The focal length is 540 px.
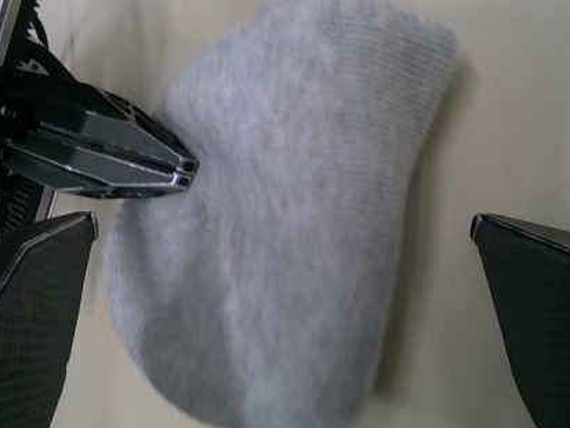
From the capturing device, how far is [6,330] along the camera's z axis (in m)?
0.06

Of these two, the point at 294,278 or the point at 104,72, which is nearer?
the point at 294,278

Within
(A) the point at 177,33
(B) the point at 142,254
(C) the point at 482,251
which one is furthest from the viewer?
(A) the point at 177,33

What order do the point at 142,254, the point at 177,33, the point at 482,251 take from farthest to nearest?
the point at 177,33 → the point at 142,254 → the point at 482,251

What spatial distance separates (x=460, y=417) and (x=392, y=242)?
0.114ft

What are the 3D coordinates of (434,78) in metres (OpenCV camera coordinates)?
(0.029, -0.027, 0.107)

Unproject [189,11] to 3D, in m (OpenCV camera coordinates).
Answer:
(-0.041, -0.088, 0.231)

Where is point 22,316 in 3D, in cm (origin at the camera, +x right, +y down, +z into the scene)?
(-3.4, 1.3, 6.8)

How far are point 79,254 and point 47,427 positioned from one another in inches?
1.15

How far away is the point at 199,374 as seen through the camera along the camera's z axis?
0.12 meters

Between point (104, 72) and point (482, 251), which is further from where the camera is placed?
point (104, 72)

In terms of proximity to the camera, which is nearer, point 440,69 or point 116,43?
point 440,69

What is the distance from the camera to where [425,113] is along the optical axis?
0.11 metres

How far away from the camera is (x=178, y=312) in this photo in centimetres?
12.1

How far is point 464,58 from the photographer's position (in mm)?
113

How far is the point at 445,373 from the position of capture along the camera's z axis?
0.343 feet

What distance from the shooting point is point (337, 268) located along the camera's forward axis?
0.331ft

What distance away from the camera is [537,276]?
8.1cm

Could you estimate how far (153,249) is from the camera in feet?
0.44

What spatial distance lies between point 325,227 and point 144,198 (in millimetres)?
66

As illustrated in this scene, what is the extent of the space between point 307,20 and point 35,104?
10.4 centimetres

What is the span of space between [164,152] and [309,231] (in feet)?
0.17

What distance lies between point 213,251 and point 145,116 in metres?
0.05
